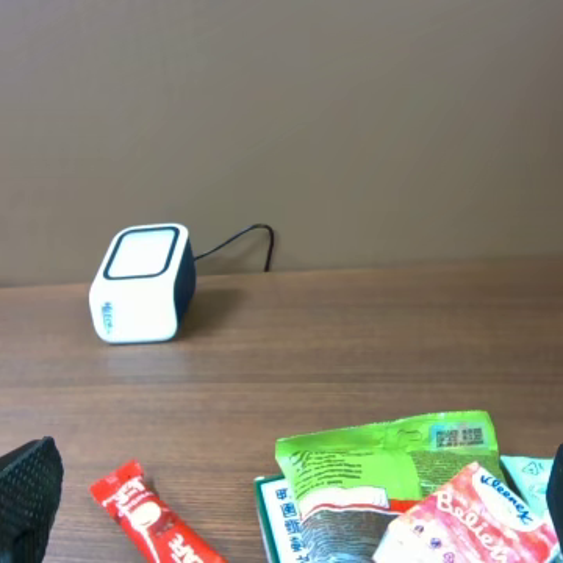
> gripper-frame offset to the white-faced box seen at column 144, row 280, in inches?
left by 6.4 / down by 5.5 / forward by 15.2
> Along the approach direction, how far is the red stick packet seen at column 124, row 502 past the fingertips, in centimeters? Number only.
15.7
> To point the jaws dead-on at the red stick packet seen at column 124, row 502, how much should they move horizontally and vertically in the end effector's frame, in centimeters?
left by 11.4 / down by 18.7
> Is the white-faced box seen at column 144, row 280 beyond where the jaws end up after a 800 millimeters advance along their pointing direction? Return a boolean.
False
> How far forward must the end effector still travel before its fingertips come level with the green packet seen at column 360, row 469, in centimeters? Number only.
13.7
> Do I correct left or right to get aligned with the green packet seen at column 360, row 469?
right
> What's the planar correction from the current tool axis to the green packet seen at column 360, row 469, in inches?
right by 1.2 / down by 5.4
